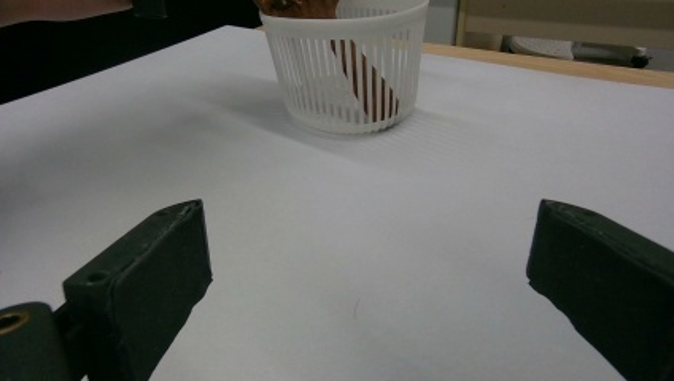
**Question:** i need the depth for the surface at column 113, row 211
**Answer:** 25.4 centimeters

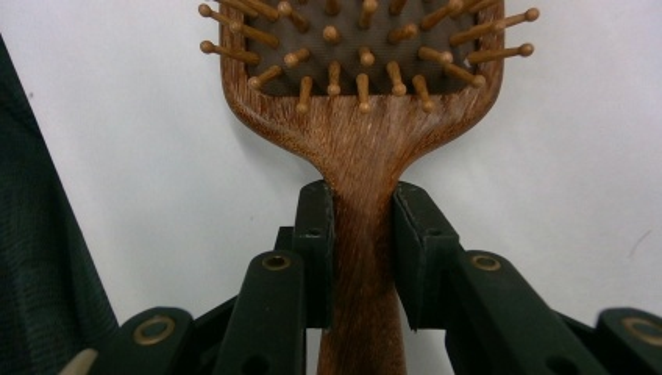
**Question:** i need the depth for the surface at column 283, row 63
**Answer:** 8.8 centimeters

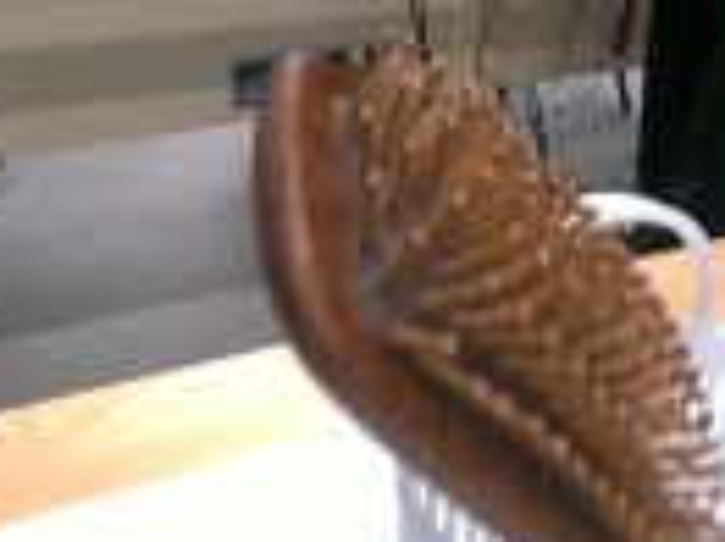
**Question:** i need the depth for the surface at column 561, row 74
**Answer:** 180.5 centimeters

